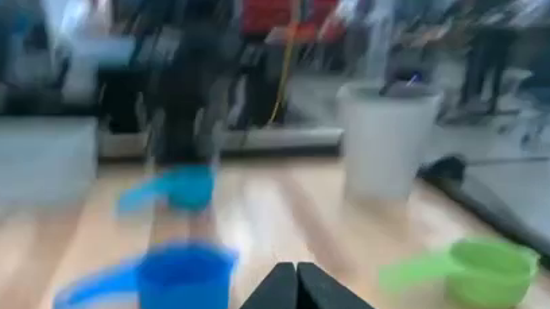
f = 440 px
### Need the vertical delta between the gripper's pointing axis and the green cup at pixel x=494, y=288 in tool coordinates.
0.13 m down

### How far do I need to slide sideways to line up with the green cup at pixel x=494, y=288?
0.19 m to the right

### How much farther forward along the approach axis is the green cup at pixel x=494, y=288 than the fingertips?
0.22 m

